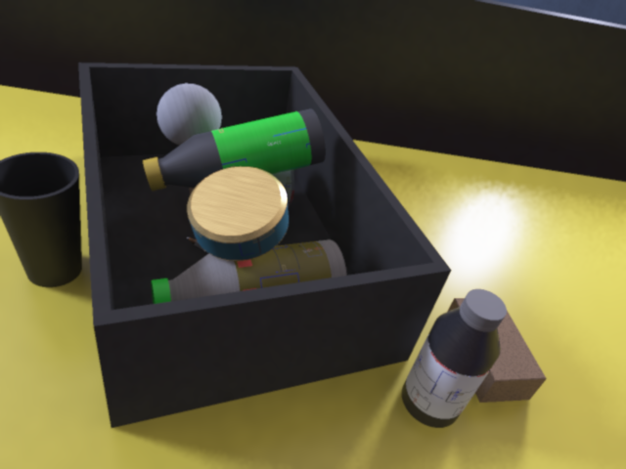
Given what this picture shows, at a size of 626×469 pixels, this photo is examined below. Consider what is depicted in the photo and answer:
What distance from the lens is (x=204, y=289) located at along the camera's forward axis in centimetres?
41.7

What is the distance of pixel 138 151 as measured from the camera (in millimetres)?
643

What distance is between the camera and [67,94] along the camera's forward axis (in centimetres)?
86.6

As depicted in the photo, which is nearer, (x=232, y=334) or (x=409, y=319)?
(x=232, y=334)

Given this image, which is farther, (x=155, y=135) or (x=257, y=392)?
(x=155, y=135)

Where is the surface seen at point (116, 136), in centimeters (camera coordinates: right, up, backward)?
(-24.2, 12.1, -61.9)

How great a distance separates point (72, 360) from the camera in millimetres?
413

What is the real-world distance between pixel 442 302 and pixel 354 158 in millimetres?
181

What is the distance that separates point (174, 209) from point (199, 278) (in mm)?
180

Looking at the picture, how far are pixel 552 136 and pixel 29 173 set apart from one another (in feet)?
2.756

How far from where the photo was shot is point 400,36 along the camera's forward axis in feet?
2.623

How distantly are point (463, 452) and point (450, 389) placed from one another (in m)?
0.065

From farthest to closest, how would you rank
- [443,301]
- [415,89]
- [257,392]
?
1. [415,89]
2. [443,301]
3. [257,392]

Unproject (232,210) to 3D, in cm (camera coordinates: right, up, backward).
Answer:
(-6.7, 2.0, -41.9)

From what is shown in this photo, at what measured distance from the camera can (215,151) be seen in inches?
18.31

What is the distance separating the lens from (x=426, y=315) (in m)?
0.427

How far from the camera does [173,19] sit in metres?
0.784
